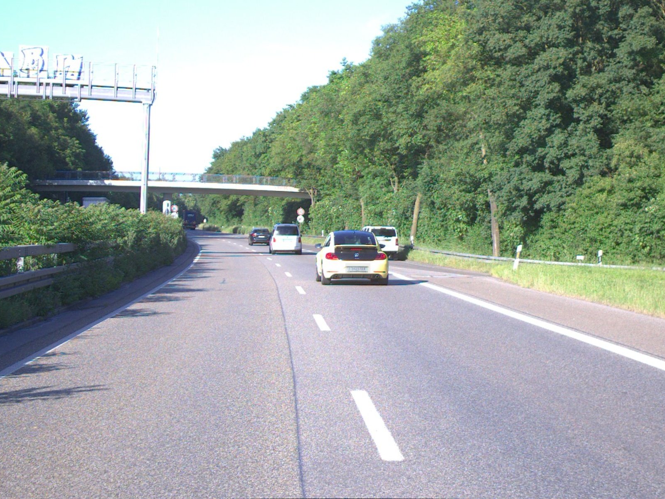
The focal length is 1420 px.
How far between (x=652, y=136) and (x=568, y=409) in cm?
4782

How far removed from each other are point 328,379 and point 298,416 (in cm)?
283

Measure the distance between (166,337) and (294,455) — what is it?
10.0 m

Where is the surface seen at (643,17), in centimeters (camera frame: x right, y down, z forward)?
(1311, -971, 5990)

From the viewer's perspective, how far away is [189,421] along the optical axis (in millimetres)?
11171

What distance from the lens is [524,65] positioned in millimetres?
61339

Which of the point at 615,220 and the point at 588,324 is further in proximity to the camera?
the point at 615,220

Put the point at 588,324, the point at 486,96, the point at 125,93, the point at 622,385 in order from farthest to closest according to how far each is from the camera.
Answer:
the point at 125,93 > the point at 486,96 > the point at 588,324 > the point at 622,385

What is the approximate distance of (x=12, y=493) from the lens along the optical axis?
8.14m

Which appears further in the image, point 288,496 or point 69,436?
point 69,436

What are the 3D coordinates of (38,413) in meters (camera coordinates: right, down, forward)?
(-2.38, 1.32, 11.56)

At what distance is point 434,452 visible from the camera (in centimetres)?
990

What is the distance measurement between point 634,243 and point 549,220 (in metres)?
8.00

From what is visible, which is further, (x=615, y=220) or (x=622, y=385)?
(x=615, y=220)

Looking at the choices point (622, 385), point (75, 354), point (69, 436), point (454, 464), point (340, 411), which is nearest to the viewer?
point (454, 464)

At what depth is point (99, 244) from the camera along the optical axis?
1219 inches

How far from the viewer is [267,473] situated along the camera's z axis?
352 inches

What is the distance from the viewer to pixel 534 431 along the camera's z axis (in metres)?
11.0

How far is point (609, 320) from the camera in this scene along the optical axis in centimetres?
2459

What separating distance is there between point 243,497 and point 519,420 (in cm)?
392

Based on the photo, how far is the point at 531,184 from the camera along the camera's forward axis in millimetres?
61078

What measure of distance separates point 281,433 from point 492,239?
6188cm

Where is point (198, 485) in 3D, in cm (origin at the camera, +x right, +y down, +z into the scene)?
(-80, 141, 854)
